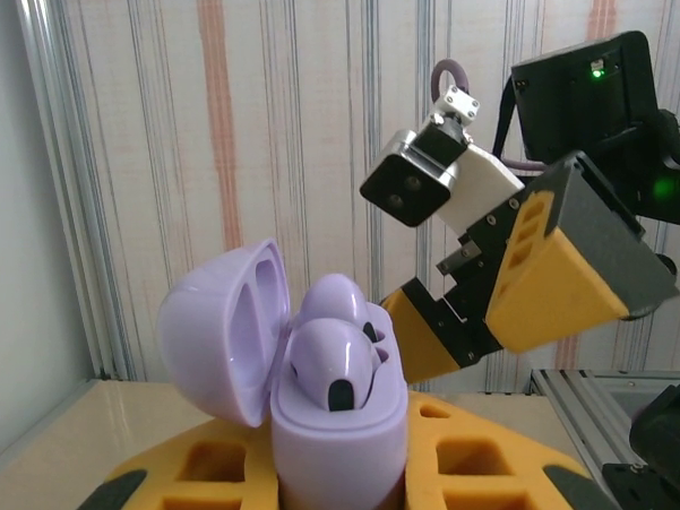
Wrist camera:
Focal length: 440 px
Input: Tell me the distance from the viewpoint to the spot at (x=135, y=337). Round it. Don't use digits.
Output: seventy-seven centimetres
Input: For the purple earbuds @ (x=335, y=359) and the spot at (x=516, y=291), which is farther from the camera?
Output: the spot at (x=516, y=291)
Input: What's the z-distance of the open purple case @ (x=338, y=438) from the camera? Round it. Don't use digits.
Output: five centimetres
Input: What distance is the spot at (x=594, y=387) from the camera at? Round it. Don't use digits.
Output: sixty-six centimetres
